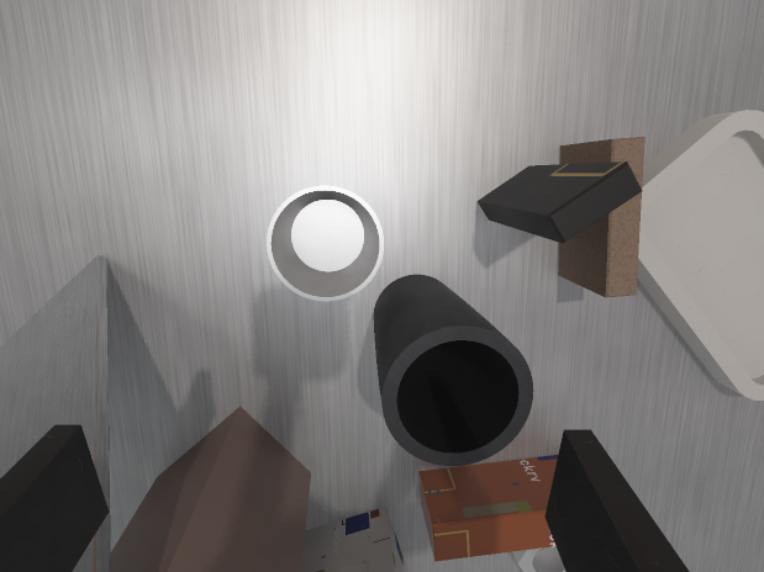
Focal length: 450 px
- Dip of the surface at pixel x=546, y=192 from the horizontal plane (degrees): 90°
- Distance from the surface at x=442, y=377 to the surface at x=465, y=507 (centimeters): 7.2 centimeters
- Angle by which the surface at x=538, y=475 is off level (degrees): 90°
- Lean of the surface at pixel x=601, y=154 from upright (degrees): 0°
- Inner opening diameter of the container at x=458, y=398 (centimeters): 3.9 centimeters
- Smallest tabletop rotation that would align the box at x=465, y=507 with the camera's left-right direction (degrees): 5°
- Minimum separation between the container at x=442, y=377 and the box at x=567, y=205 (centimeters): 3.5 centimeters
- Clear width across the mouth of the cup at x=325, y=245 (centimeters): 4.4 centimeters
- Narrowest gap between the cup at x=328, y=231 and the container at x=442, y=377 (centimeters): 1.3 centimeters
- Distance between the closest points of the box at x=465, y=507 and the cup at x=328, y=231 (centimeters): 11.5 centimeters
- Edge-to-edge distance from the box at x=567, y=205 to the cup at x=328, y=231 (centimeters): 4.9 centimeters
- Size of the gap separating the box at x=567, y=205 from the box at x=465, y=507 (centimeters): 13.4 centimeters
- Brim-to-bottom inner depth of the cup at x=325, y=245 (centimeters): 2.7 centimeters
